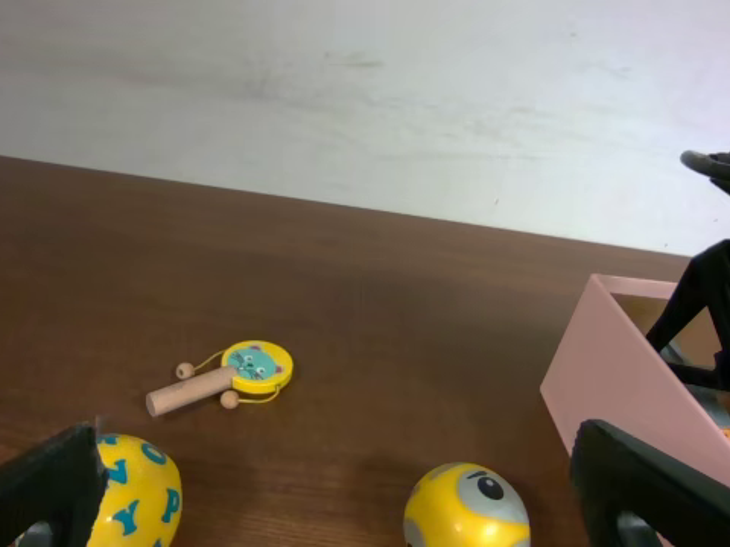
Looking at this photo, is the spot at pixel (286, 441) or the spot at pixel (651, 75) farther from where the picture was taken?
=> The spot at pixel (651, 75).
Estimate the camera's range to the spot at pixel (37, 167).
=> 597 mm.
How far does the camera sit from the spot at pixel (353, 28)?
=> 525 mm.
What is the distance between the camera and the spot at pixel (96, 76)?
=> 561 mm.
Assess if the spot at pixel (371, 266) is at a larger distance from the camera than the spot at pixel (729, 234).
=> No.
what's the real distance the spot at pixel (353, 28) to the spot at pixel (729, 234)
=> 517 mm.
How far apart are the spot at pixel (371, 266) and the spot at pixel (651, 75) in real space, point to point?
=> 364 mm.
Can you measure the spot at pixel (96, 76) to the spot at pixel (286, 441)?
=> 500 mm.
